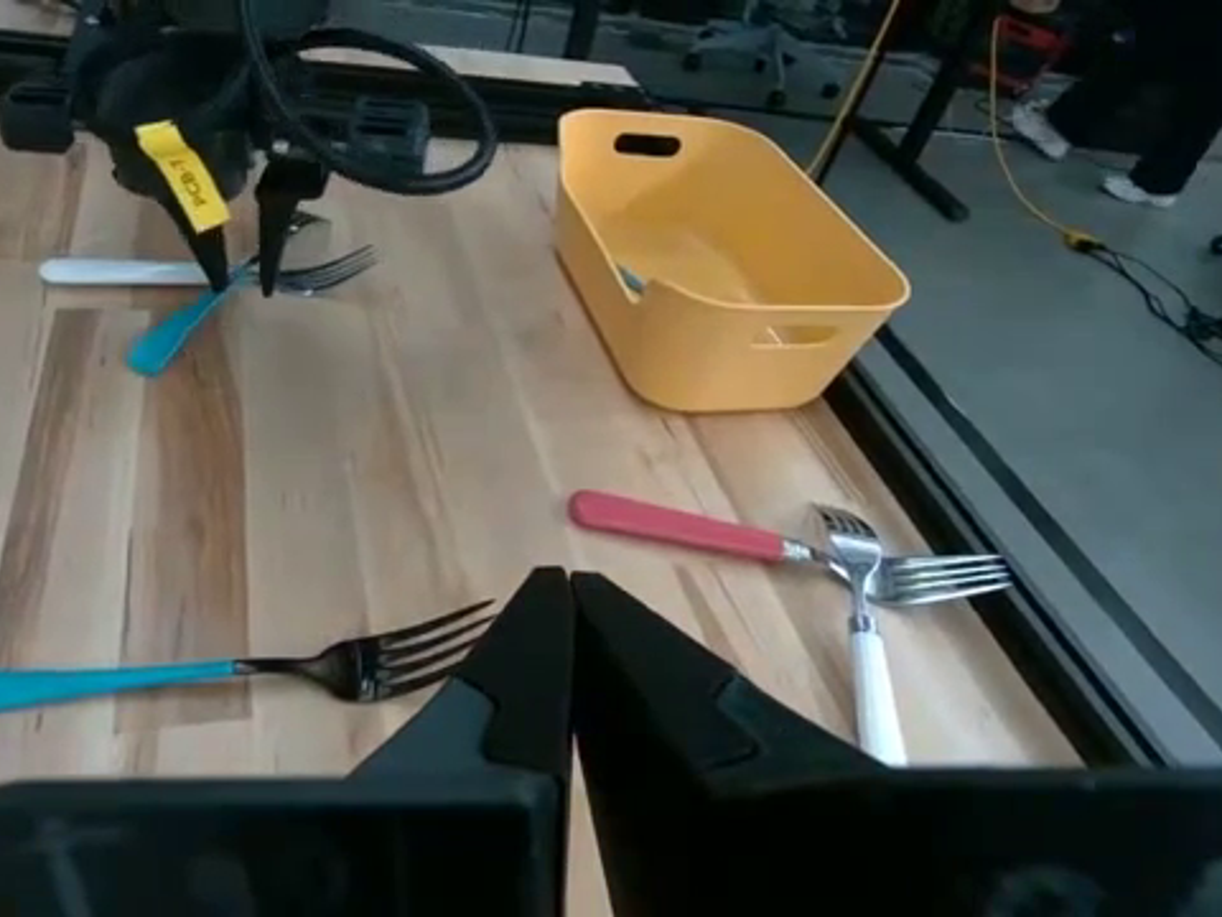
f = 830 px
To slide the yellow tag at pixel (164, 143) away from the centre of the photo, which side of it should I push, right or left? right
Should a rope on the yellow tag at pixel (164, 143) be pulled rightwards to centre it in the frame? yes
